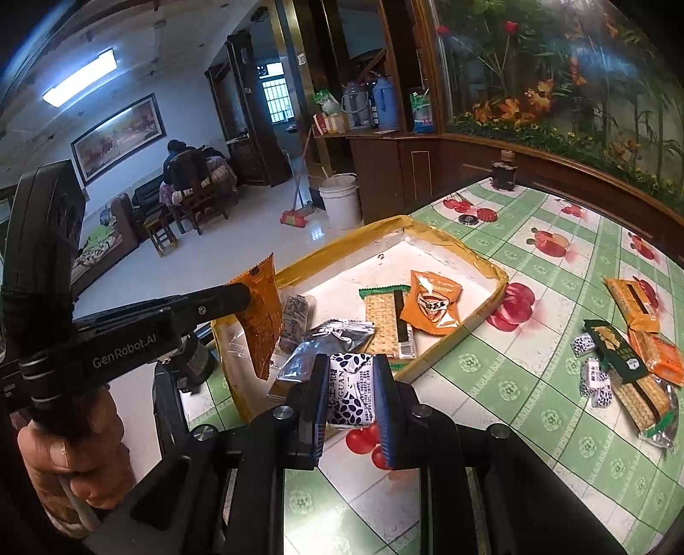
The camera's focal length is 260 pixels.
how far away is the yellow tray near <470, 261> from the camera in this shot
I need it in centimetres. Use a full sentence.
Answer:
The yellow tray near <470, 261> is at a depth of 28.9 cm.
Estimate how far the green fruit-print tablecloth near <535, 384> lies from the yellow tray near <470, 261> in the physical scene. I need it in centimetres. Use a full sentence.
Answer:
In the real scene, the yellow tray near <470, 261> and the green fruit-print tablecloth near <535, 384> are separated by 16.2 cm, point to point.
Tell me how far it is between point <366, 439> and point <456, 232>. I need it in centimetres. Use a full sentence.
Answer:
A string stretched from point <366, 439> to point <456, 232> would measure 33.5 cm.
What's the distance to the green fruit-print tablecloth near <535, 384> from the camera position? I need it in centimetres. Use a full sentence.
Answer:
The range from the camera to the green fruit-print tablecloth near <535, 384> is 18.7 cm.
